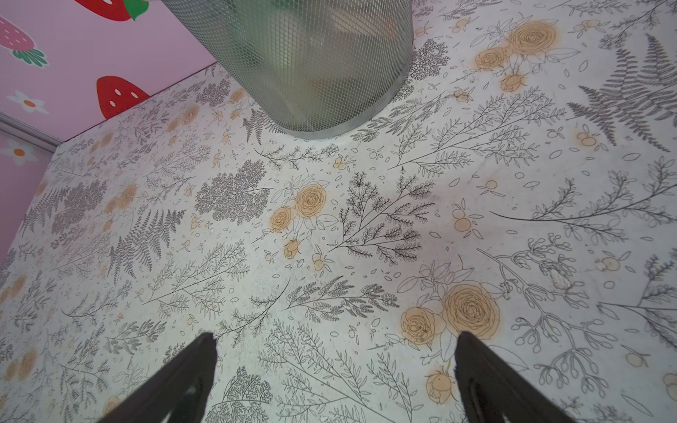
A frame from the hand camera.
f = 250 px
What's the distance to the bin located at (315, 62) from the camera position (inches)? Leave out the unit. 8.6
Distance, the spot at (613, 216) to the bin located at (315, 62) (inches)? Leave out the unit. 10.2
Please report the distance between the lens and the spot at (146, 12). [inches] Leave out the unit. 17.3
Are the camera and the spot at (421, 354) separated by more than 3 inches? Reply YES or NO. YES
